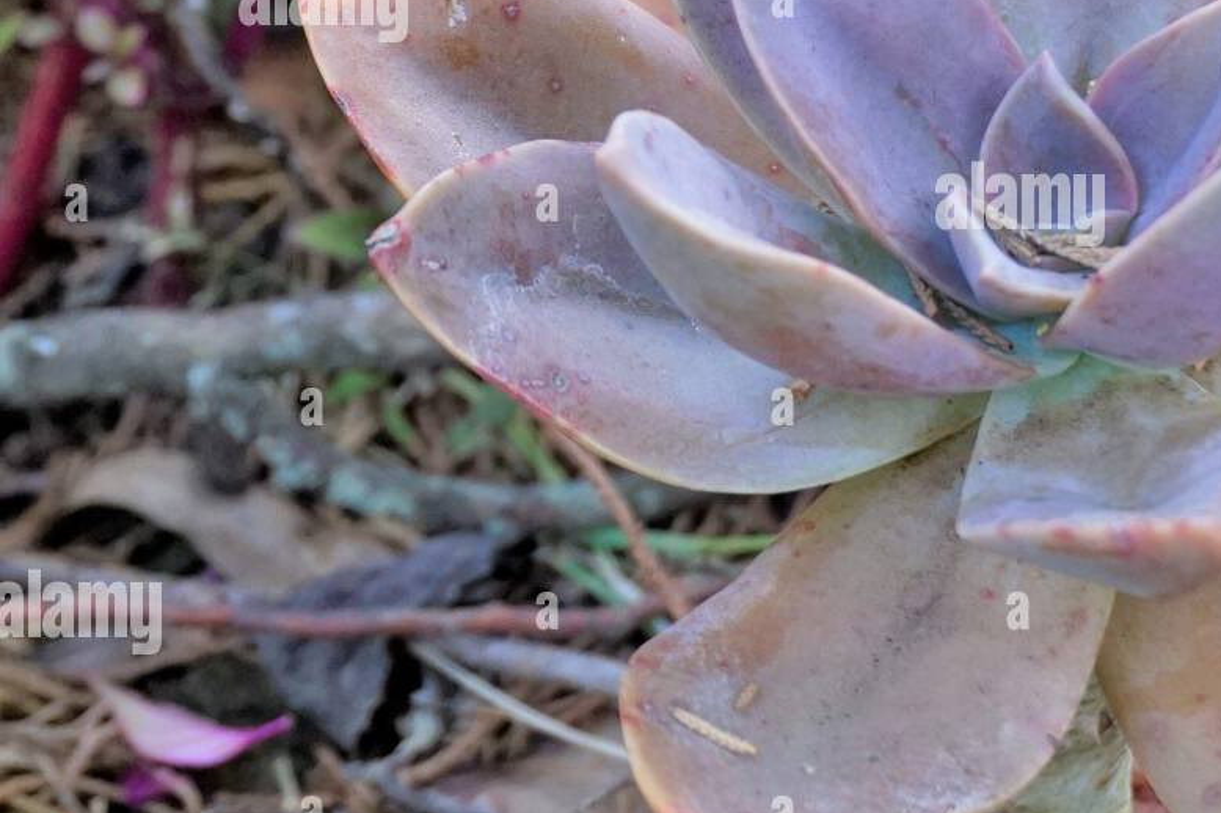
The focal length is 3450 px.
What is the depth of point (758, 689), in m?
0.285
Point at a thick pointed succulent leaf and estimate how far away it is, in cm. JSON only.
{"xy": [619, 338], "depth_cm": 29.6}
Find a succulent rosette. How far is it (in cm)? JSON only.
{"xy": [1135, 335], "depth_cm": 27.8}
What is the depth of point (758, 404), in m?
0.294
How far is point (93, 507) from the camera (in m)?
0.432
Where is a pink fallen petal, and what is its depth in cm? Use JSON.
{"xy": [179, 730], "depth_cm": 39.2}
